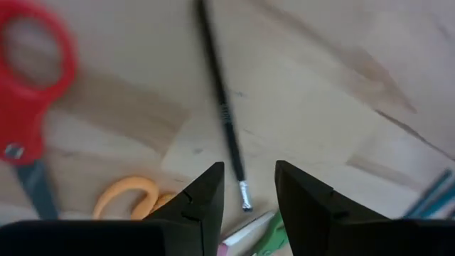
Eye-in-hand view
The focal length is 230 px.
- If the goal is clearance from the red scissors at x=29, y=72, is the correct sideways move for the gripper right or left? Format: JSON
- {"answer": "right"}
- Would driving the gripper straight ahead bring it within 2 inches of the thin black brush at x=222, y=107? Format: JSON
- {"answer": true}
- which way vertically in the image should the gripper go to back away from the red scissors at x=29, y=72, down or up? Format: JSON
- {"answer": "down"}
